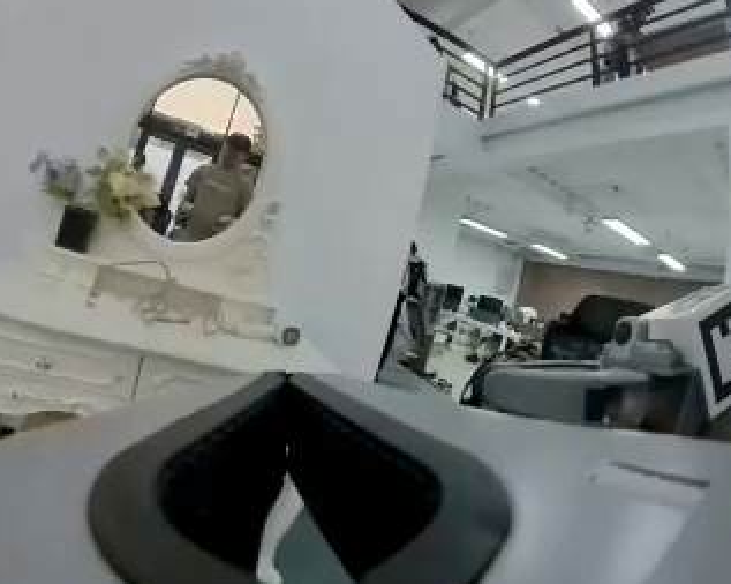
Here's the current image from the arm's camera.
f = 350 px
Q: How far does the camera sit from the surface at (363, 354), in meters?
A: 1.510
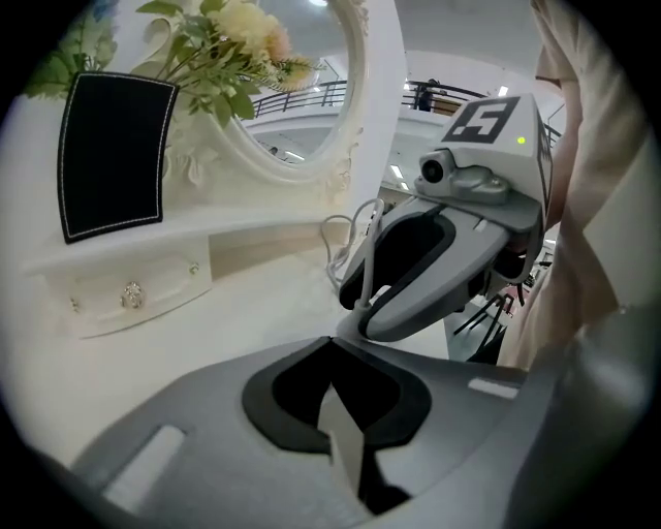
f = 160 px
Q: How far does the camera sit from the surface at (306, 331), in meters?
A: 0.162
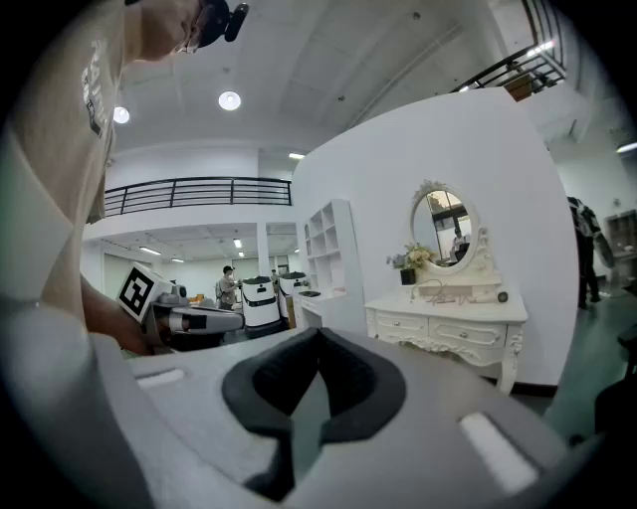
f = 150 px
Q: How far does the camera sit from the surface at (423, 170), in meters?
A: 1.000
